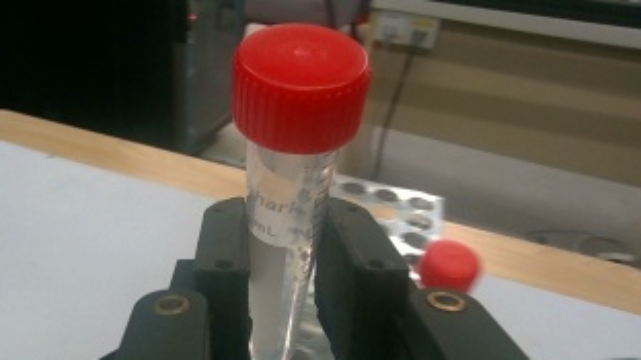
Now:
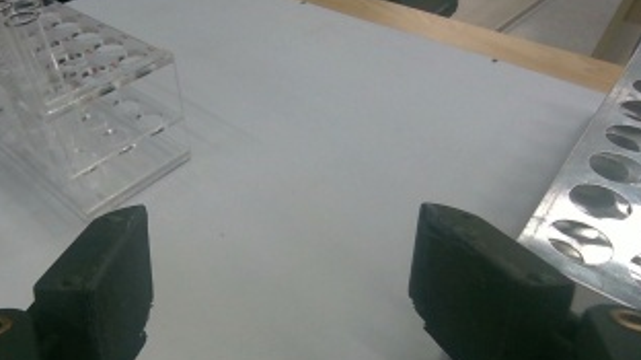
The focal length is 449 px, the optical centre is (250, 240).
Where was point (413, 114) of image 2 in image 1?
[146, 267]
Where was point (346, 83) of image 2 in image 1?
[86, 242]
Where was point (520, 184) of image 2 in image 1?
hidden
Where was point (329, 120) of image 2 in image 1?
[65, 286]
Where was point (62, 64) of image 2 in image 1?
out of view
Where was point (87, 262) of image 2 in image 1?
on the gripper
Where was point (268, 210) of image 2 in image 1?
out of view
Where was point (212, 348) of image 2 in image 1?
out of view
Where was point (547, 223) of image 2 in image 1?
out of view
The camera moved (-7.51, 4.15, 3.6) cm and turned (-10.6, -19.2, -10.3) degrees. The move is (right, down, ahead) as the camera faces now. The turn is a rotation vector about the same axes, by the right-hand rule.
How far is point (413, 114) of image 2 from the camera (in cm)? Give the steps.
Match in image 1: (146, 267)
Lens distortion: small
With the camera's turn undone = (146, 267) rotated by (10.6, 19.2, 10.3) degrees = (302, 178)
Disparity in x = 302 - 413 = -111 px
Pixels from centre = 302 - 250 = 52 px
Depth = (focal length * move right - pixels from centre * move ahead) / disparity = (449 * (-7.51) - 52 * 3.6) / (-111) = (-3371.99 - 187.2) / (-111) = -3559.19 / (-111) = 32.1 cm
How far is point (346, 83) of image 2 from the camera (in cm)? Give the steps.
Match in image 1: (86, 242)
Lens distortion: small
With the camera's turn undone = (86, 242) rotated by (10.6, 19.2, 10.3) degrees = (251, 145)
Disparity in x = 251 - 346 = -95 px
Pixels from centre = 251 - 250 = 1 px
Depth = (focal length * move right - pixels from centre * move ahead) / disparity = (449 * (-7.51) - 1 * 3.6) / (-95) = (-3371.99 - 3.6) / (-95) = -3375.59 / (-95) = 35.5 cm
